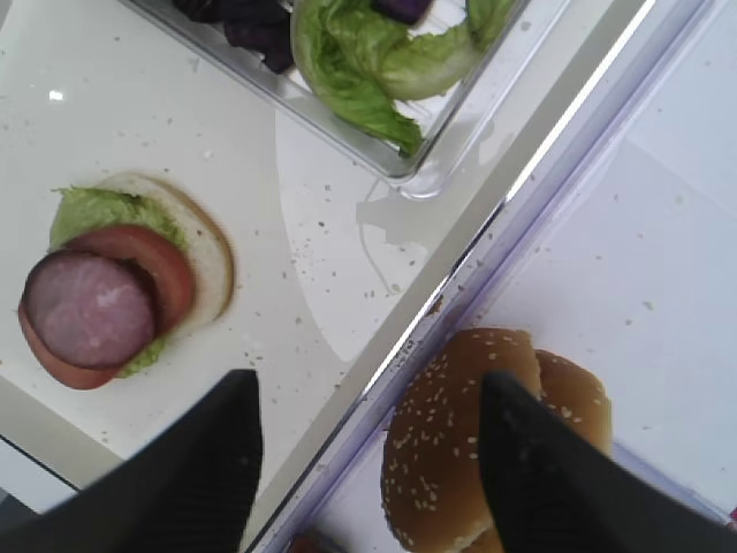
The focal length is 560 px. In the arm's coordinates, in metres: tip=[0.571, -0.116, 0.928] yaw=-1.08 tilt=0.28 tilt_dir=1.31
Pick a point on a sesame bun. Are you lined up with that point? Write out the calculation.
Sesame bun: at (574, 394)
Going straight down, the gripper lands at: (433, 269)
Gap right in the picture ≈ 0.056 m
Gap up in the picture ≈ -0.031 m
Picture right, in the arm's axes = (cos(yaw), sin(yaw)) = (cos(-1.08), sin(-1.08)) = (0.471, -0.882)
Picture up, in the arm's axes = (-sin(yaw), cos(yaw)) = (0.882, 0.471)
Move = gap right × picture right + gap up × picture up = 0.056 × (0.471, -0.882) + (-0.031) × (0.882, 0.471) = (-0.001, -0.064) m
New position = tip + move = (0.571, -0.116) + (-0.001, -0.064) = (0.570, -0.180) m
Length of the move = √((-0.001)² + (-0.064)²) = 0.064 m
Lined up (within 0.02 m)? 0.064 ≥ 0.02, so no
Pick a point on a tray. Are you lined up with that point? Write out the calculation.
Tray: at (454, 118)
Going straight down, the gripper lands at: (433, 269)
Gap right in the picture ≈ 0.009 m
Gap up in the picture ≈ 0.066 m
Picture right, in the arm's axes = (cos(yaw), sin(yaw)) = (cos(-1.08), sin(-1.08)) = (0.471, -0.882)
Picture up, in the arm's axes = (-sin(yaw), cos(yaw)) = (0.882, 0.471)
Move = gap right × picture right + gap up × picture up = 0.009 × (0.471, -0.882) + 0.066 × (0.882, 0.471) = (0.062, 0.023) m
New position = tip + move = (0.571, -0.116) + (0.062, 0.023) = (0.633, -0.093) m
Length of the move = √(0.062² + 0.023²) = 0.066 m
Lined up (within 0.02 m)? 0.066 ≥ 0.02, so no
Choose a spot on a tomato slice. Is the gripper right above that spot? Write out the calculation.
Tomato slice: at (127, 242)
Going straight down, the gripper lands at: (433, 269)
Gap right in the picture ≈ -0.135 m
Gap up in the picture ≈ 0.012 m
Picture right, in the arm's axes = (cos(yaw), sin(yaw)) = (cos(-1.08), sin(-1.08)) = (0.471, -0.882)
Picture up, in the arm's axes = (-sin(yaw), cos(yaw)) = (0.882, 0.471)
Move = gap right × picture right + gap up × picture up = -0.135 × (0.471, -0.882) + 0.012 × (0.882, 0.471) = (-0.053, 0.125) m
New position = tip + move = (0.571, -0.116) + (-0.053, 0.125) = (0.518, 0.009) m
Length of the move = √((-0.053)² + 0.125²) = 0.136 m
Lined up (within 0.02 m)? 0.136 ≥ 0.02, so no
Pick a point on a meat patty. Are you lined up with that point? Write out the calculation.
Meat patty: at (88, 305)
Going straight down, the gripper lands at: (433, 269)
Gap right in the picture ≈ -0.148 m
Gap up in the picture ≈ -0.015 m
Picture right, in the arm's axes = (cos(yaw), sin(yaw)) = (cos(-1.08), sin(-1.08)) = (0.471, -0.882)
Picture up, in the arm's axes = (-sin(yaw), cos(yaw)) = (0.882, 0.471)
Move = gap right × picture right + gap up × picture up = -0.148 × (0.471, -0.882) + (-0.015) × (0.882, 0.471) = (-0.083, 0.123) m
New position = tip + move = (0.571, -0.116) + (-0.083, 0.123) = (0.488, 0.007) m
Length of the move = √((-0.083)² + 0.123²) = 0.148 m
Lined up (within 0.02 m)? 0.148 ≥ 0.02, so no
